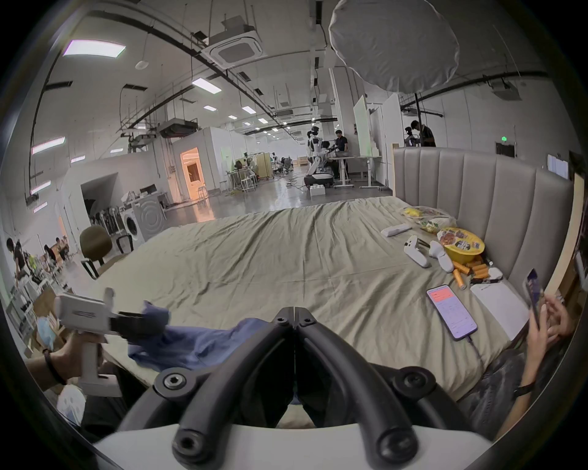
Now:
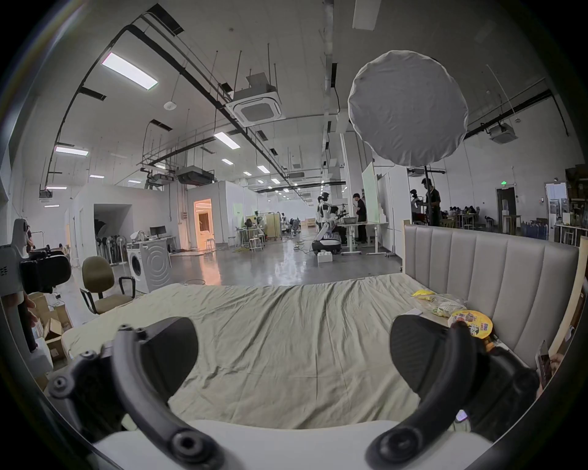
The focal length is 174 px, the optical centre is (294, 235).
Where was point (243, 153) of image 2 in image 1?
[225, 97]
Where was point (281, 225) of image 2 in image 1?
[272, 164]
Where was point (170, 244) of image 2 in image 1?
[162, 201]
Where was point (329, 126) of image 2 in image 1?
[317, 62]
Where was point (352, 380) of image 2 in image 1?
[339, 283]
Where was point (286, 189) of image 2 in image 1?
[275, 128]
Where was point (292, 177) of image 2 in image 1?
[280, 116]
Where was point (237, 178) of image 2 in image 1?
[222, 123]
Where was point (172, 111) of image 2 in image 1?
[145, 70]
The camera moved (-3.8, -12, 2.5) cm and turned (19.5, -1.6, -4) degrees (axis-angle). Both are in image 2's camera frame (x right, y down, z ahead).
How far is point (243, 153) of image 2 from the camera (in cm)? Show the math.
In image 1: (225, 97)
Lens distortion: too large to triangulate
Estimated depth ≈ 722.8 cm
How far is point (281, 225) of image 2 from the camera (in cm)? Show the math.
In image 1: (272, 164)
Lens distortion: small
Corrected for the turn = (272, 164) rotated by (-19.5, 1.6, 4) degrees = (281, 226)
Disparity in y = 226 - 225 = 1 px, too small to triangulate
Estimated depth ≈ 759.2 cm
